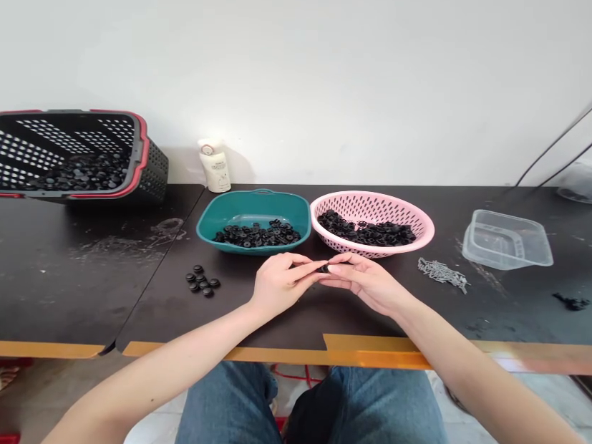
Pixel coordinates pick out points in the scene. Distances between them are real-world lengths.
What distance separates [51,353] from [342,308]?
447mm

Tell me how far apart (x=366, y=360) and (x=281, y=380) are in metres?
0.787

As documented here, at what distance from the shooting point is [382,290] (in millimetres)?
310

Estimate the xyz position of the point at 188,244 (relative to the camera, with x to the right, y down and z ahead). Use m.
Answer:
(-0.237, 0.066, 0.469)

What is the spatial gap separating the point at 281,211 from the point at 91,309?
1.524 ft

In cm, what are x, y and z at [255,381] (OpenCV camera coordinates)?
(-8.8, 45.7, 46.0)

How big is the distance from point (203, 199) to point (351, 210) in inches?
15.89

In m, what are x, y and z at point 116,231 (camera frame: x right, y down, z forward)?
(-0.424, 0.029, 0.485)

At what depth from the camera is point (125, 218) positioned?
53.1 cm

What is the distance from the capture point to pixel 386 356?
0.314 m

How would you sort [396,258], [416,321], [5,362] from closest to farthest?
[416,321] < [396,258] < [5,362]

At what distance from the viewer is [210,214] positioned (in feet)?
1.476

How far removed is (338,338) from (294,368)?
0.789 meters

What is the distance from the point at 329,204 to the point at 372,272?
0.262 meters

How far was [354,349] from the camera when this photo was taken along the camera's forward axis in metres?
0.318

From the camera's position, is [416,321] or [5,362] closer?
[416,321]

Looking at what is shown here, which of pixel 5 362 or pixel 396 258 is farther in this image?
pixel 5 362

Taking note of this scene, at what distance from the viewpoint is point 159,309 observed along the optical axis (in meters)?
0.335

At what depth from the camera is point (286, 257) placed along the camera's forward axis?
0.315m

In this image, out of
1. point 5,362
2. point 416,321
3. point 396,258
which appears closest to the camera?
point 416,321

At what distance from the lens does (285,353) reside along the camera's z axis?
307 millimetres

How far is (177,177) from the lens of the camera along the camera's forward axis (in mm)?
642
